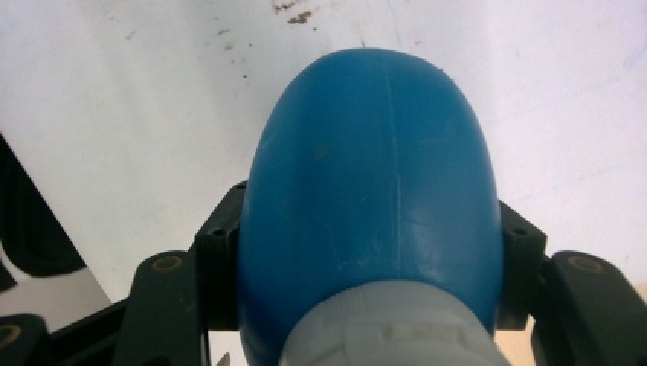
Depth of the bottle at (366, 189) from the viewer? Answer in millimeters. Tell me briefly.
The camera is separated from the bottle at (366, 189) by 69 millimeters.
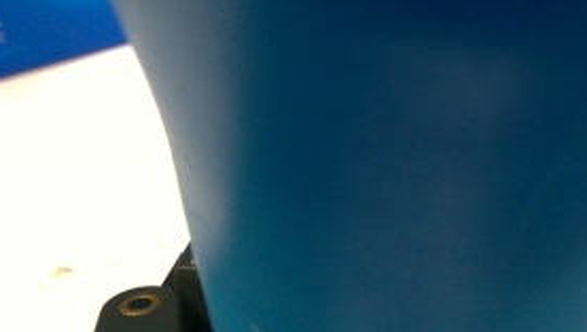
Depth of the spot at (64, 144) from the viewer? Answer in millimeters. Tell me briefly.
The camera is separated from the spot at (64, 144) by 272 millimeters.
